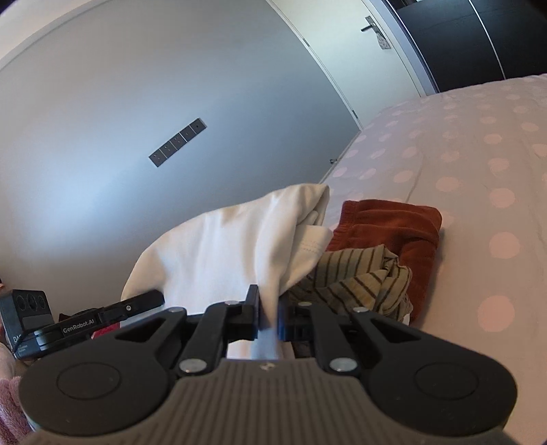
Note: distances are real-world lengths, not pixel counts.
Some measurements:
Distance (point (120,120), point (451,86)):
2.6 metres
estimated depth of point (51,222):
1.1 metres
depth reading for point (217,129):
1.7 metres
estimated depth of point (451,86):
1.6 metres
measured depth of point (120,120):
1.3 metres
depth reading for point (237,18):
1.7 metres
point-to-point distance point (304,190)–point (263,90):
2.1 metres
